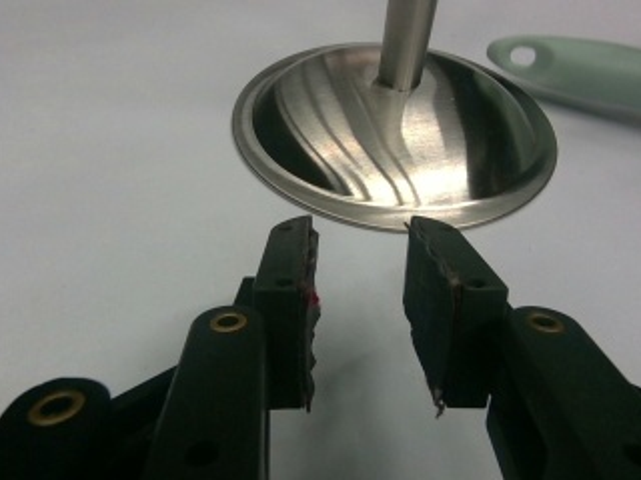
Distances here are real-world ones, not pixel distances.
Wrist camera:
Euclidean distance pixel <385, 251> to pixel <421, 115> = 7.6 cm
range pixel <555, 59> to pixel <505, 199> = 9.4 cm
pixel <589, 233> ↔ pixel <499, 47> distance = 14.9 cm
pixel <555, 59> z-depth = 20.8 cm
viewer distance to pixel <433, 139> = 18.3 cm
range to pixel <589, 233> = 15.8 cm
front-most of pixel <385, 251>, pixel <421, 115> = pixel <385, 251>
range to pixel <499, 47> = 25.6 cm
